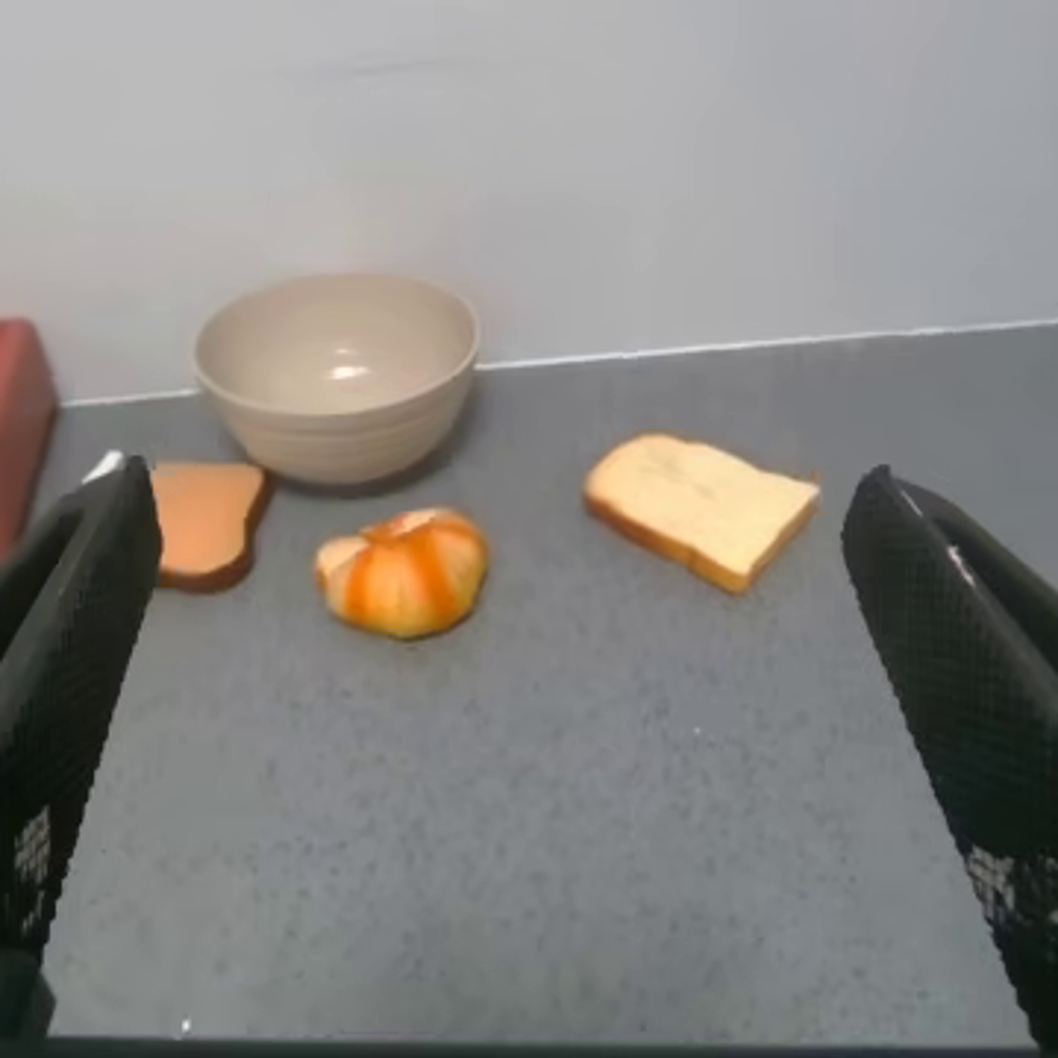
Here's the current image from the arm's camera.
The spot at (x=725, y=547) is 2.0 cm above the tabletop.
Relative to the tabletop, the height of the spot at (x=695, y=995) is 0.0 cm.
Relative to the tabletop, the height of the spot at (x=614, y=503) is 1.8 cm.
